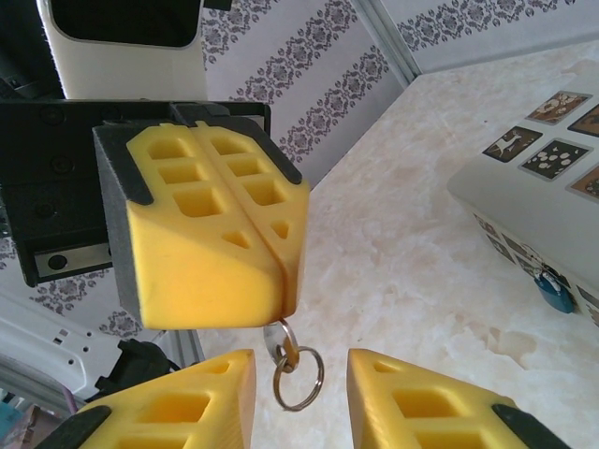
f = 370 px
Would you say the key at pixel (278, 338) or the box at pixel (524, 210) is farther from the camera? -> The box
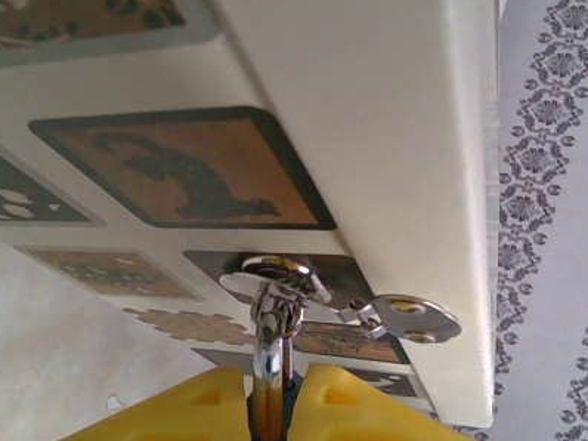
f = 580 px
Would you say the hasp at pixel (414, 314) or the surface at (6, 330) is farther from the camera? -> The surface at (6, 330)
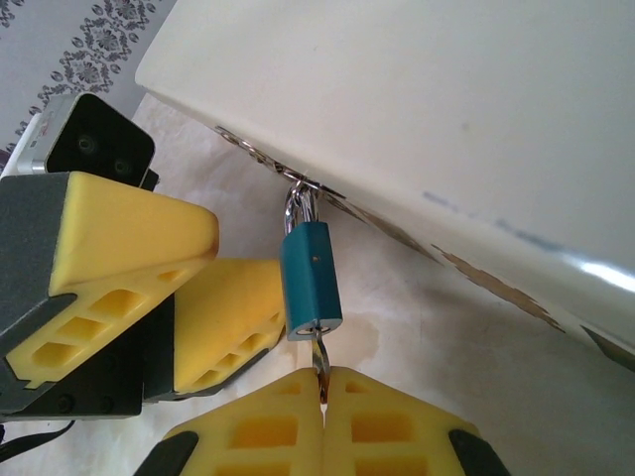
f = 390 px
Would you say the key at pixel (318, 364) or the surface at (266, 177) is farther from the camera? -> The surface at (266, 177)
